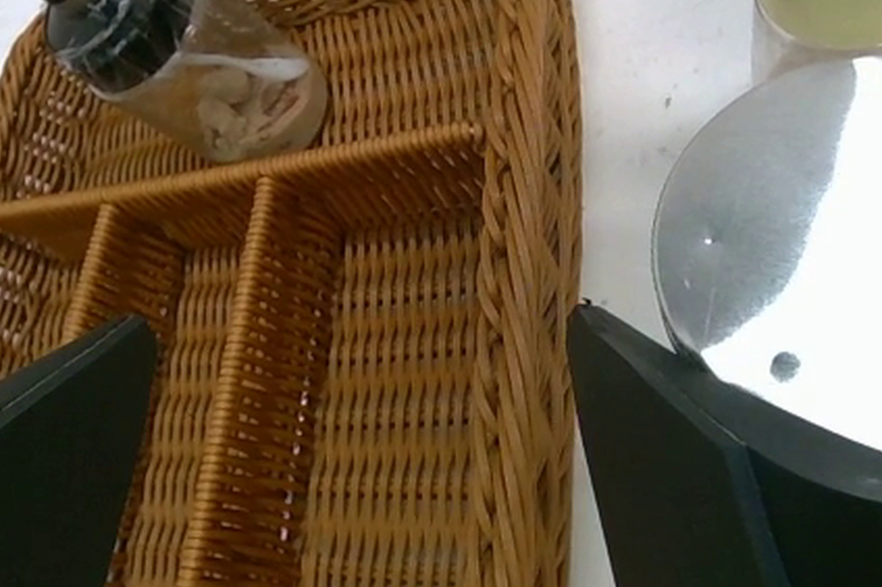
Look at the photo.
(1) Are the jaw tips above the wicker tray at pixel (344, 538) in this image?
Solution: yes
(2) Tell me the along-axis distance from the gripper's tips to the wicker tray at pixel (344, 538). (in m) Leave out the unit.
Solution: 0.016
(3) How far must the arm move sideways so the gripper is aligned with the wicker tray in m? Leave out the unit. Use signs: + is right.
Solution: -0.009
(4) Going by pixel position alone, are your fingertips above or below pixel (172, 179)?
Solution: below
